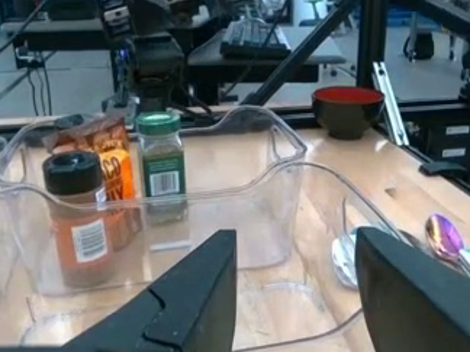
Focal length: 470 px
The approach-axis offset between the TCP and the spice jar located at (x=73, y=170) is 24 centimeters.
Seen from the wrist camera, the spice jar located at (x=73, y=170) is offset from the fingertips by 15 centimeters left.
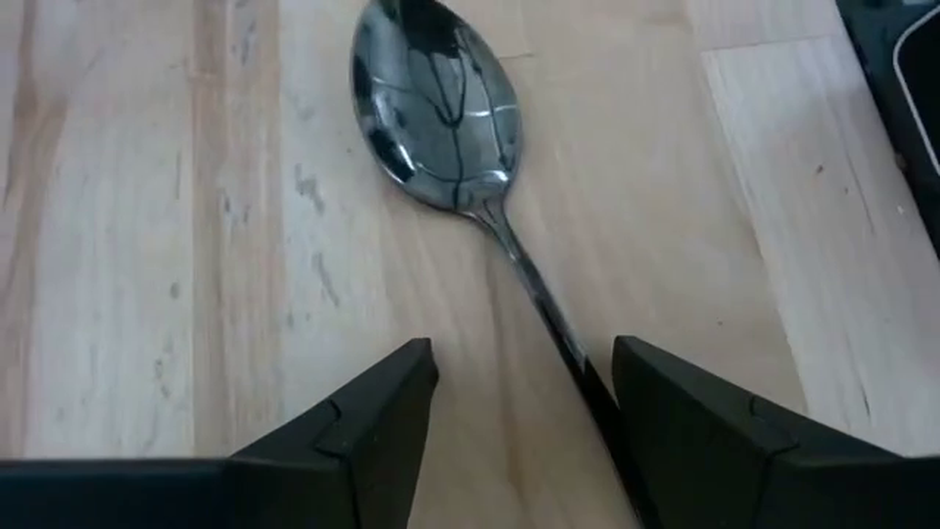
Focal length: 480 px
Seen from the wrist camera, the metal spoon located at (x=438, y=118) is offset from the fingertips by 2 centimeters left.
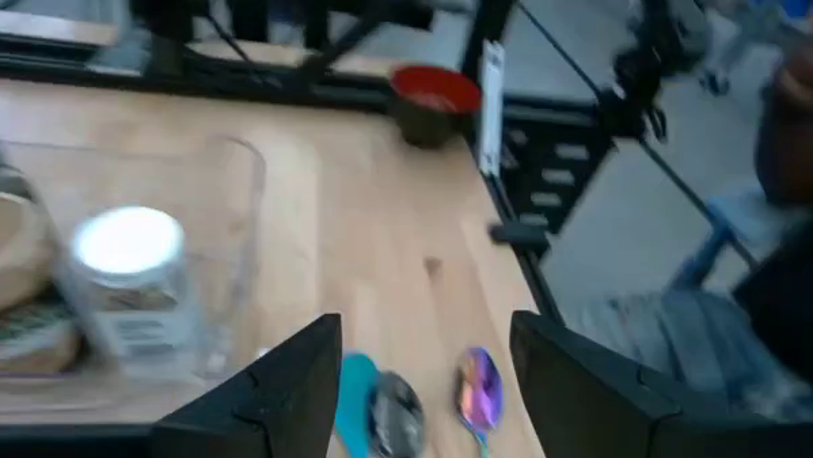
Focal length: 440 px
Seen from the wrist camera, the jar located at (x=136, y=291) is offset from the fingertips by 13 centimeters left.
